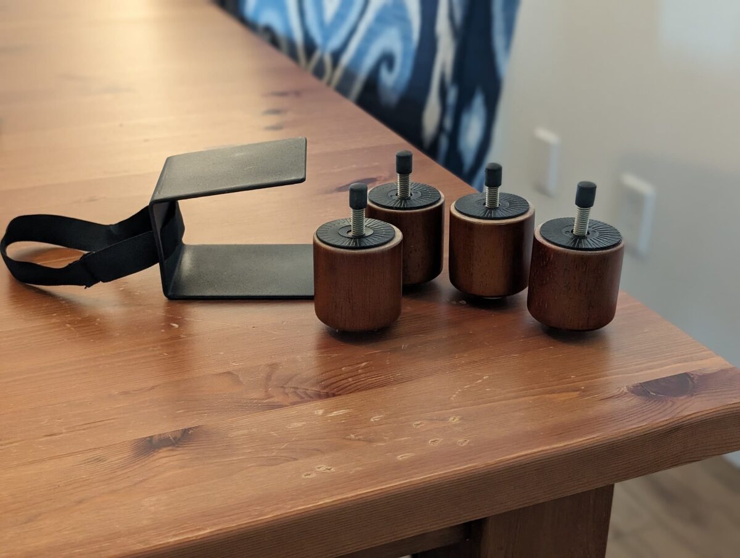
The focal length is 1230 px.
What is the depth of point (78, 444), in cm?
72.1
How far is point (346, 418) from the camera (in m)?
0.734
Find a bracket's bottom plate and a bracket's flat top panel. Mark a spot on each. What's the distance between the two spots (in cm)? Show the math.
Bracket's bottom plate: pixel (243, 272), depth ≈ 89.1 cm
Bracket's flat top panel: pixel (232, 169), depth ≈ 83.9 cm
Difference across the image ≈ 7.0 cm
Depth difference = 89.1 − 83.9 = 5.2 cm
Distance = √(difference across the image² + depth difference²) = √(7.0² + 5.2²) = 8.7 cm
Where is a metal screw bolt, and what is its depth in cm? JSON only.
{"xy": [583, 207], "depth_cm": 76.8}
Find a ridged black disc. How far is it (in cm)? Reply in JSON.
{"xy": [351, 242], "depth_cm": 78.4}
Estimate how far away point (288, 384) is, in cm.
76.6
